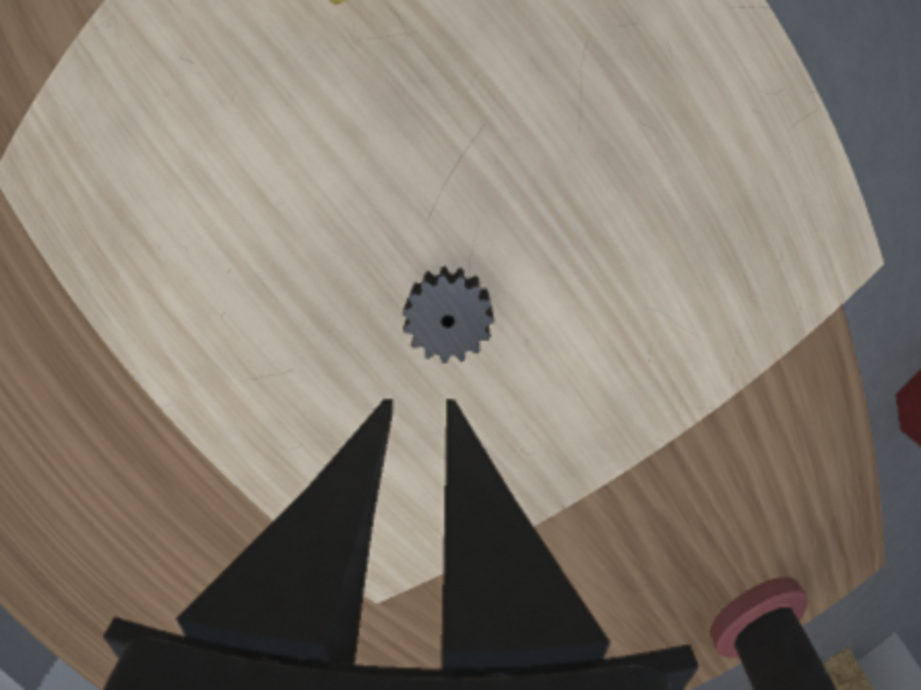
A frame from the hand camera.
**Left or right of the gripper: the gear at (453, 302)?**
right

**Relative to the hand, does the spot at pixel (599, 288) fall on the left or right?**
right

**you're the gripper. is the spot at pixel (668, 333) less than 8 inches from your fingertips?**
yep

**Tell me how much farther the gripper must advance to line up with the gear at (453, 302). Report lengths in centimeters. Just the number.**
5.2

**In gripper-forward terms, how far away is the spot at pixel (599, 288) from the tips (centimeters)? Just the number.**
7.0

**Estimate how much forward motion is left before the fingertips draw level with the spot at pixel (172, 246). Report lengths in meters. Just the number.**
0.075

